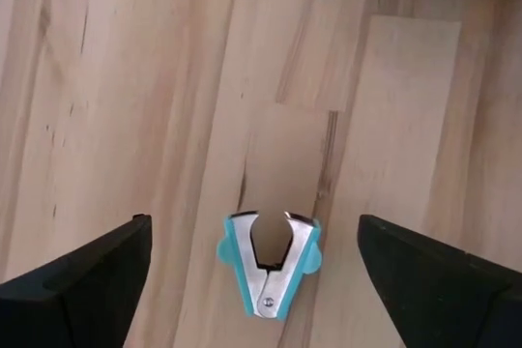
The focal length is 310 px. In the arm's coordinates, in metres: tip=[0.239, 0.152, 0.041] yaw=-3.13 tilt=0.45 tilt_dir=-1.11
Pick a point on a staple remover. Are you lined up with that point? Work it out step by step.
Staple remover: at (282, 279)
Going straight down, the gripper lands at: (273, 219)
Error right in the picture ~ 0.006 m
Error up in the picture ~ -0.028 m
Picture right, in the arm's axes = (cos(yaw), sin(yaw)) = (cos(-3.13), sin(-3.13)) = (-1.000, -0.012)
Picture up, in the arm's axes = (-sin(yaw), cos(yaw)) = (0.012, -1.000)
Move = error right * picture right + error up * picture up = 0.006 * (-1.000, -0.012) + (-0.028) * (0.012, -1.000) = (-0.006, 0.028) m
Goal = tip + move = (0.239, 0.152) + (-0.006, 0.028) = (0.233, 0.180) m
Length of the move = sqrt((-0.006)**2 + 0.028**2) = 0.029 m
Lined up (within 0.02 m)? 0.029 >= 0.02, so no
